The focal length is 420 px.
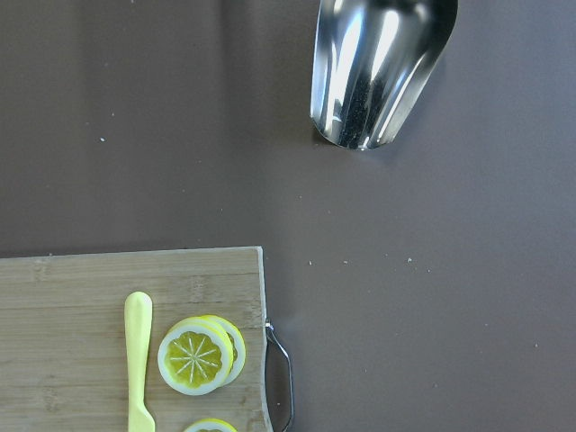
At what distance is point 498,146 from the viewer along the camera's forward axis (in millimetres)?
333

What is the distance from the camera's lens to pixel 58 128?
1.187 feet

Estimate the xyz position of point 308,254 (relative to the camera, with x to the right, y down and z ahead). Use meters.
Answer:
(0.016, 0.033, 0.348)

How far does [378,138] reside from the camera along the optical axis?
0.32 meters

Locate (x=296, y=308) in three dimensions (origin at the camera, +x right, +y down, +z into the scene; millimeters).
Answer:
(6, 79, 350)

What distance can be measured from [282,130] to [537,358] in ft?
0.92

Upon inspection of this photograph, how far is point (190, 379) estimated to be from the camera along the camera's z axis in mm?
330

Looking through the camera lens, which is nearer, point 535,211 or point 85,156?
point 535,211

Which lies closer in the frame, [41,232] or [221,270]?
[221,270]

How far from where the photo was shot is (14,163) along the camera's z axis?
366 millimetres

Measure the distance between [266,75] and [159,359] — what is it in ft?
0.81

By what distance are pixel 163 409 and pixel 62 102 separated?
276 millimetres

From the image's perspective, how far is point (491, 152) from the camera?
33.4cm

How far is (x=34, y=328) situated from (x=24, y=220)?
9.4 centimetres

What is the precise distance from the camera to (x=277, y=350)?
1.147 ft

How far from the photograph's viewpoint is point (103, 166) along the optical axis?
1.180ft

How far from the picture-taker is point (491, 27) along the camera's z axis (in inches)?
13.01

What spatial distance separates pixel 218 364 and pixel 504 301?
0.773 ft

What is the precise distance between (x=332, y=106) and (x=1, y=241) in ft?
1.02

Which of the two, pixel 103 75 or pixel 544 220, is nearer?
pixel 544 220

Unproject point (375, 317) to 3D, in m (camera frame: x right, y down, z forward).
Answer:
(0.072, 0.085, 0.346)
